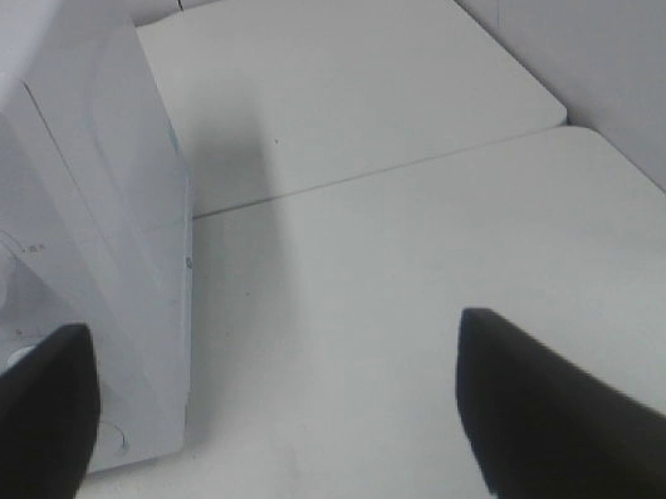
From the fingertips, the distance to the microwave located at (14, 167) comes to 16 cm.
